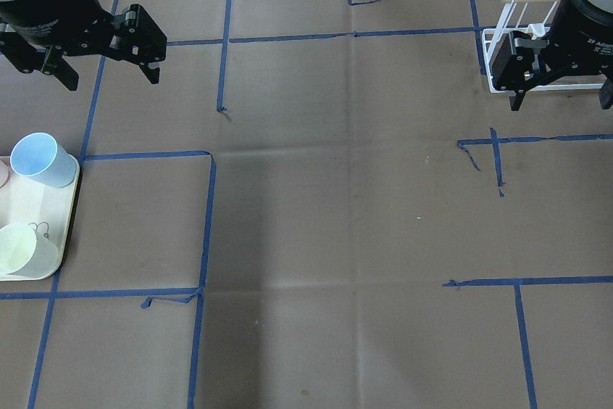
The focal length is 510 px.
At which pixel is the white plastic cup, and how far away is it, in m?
(15, 249), 0.803 m
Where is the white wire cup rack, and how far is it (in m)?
(527, 13), 0.975 m
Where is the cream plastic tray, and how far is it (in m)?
(21, 200), 0.873 m
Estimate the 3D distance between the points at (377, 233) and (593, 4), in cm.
52.4
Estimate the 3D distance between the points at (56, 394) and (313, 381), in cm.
37.9
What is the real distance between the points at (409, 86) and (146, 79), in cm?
50.1
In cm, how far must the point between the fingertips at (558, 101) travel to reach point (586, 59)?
12.6
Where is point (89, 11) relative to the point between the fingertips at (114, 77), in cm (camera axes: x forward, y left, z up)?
-11.8, -3.0, 4.1
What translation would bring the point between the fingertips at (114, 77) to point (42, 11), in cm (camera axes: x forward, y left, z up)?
-15.4, -1.0, 3.0
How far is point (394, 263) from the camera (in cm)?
79.7
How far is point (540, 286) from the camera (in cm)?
77.2
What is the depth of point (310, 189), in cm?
85.8
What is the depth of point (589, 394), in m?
0.710
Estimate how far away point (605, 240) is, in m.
0.798
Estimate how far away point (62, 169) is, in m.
0.843
